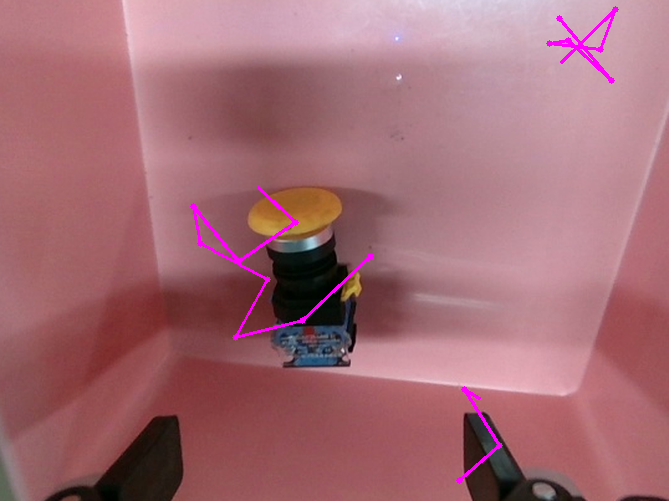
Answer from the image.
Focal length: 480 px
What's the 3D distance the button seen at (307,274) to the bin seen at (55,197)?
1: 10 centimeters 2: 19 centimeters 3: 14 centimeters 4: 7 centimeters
1
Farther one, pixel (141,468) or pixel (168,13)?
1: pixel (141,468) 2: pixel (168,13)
2
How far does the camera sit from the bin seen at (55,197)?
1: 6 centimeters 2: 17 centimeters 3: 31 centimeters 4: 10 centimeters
2
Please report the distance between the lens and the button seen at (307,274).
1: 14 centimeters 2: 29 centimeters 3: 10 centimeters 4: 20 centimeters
4
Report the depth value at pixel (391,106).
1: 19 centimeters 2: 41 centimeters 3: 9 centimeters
1
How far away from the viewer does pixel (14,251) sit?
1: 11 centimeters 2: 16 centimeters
2
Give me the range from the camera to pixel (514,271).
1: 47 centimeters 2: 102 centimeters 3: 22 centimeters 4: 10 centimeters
3
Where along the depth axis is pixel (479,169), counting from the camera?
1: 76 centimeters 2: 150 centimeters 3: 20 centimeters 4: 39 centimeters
3
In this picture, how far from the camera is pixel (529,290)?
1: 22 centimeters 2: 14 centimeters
1
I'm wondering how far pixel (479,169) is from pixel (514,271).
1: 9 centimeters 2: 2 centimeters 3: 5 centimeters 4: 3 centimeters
3
